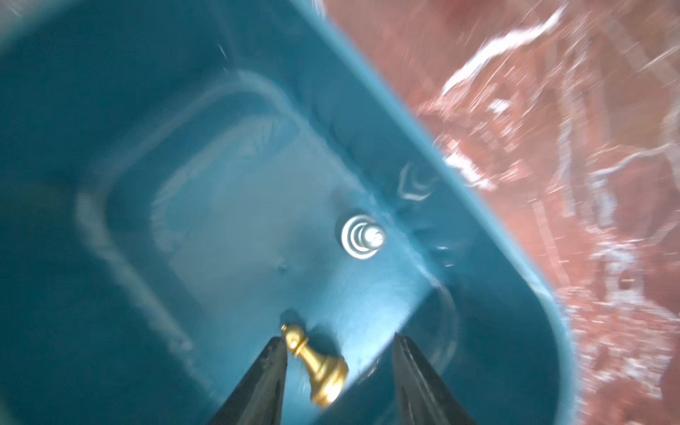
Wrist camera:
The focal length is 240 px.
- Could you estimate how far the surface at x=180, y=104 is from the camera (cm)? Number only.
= 14.3
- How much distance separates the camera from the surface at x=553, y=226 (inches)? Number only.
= 6.8
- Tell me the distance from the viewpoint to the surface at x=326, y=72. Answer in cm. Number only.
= 11.0
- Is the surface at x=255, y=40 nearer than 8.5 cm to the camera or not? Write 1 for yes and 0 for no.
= 0
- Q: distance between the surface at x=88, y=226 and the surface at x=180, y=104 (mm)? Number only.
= 81
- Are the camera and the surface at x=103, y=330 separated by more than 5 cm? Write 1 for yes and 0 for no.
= 1
